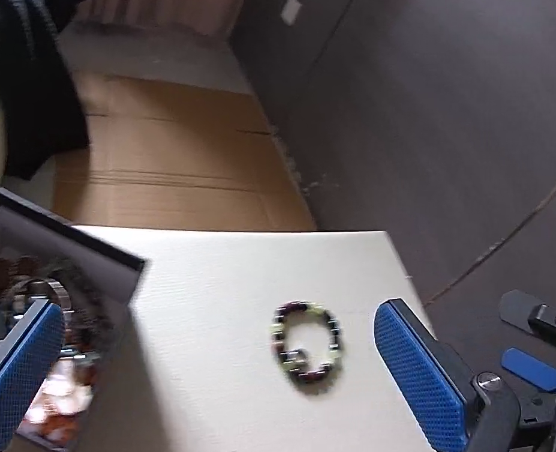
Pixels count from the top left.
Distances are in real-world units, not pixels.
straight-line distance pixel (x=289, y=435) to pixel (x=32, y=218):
21.5 cm
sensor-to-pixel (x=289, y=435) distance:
22.4 cm
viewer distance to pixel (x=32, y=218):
17.8 cm
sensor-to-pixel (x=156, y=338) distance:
22.5 cm
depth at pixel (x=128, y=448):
17.4 cm
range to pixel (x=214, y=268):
28.0 cm
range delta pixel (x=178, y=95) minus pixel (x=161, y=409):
95.6 cm
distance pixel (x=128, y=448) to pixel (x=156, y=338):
7.7 cm
